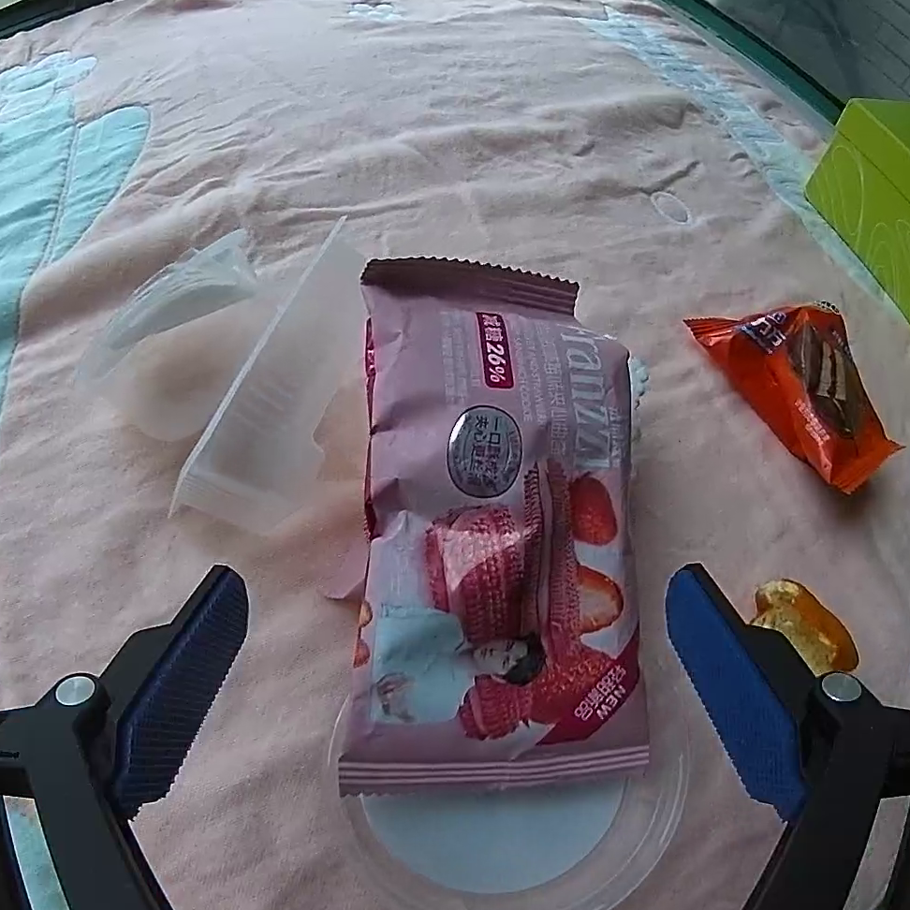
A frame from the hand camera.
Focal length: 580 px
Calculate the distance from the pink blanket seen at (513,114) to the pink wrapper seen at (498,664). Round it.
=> 11 in.
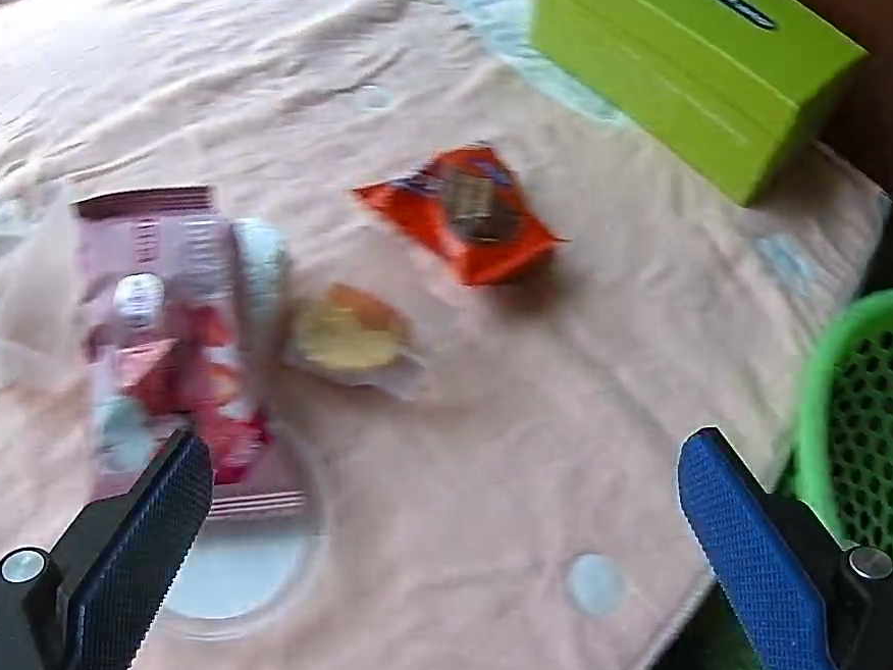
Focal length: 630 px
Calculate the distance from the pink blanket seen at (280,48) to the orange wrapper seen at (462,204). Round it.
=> 8 in.
